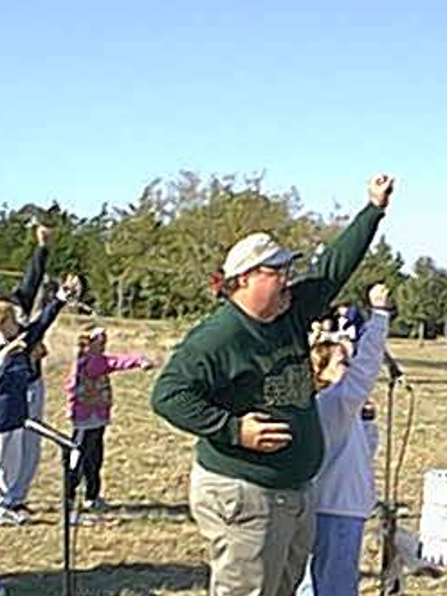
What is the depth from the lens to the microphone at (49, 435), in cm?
421.3
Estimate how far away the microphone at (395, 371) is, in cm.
573.4
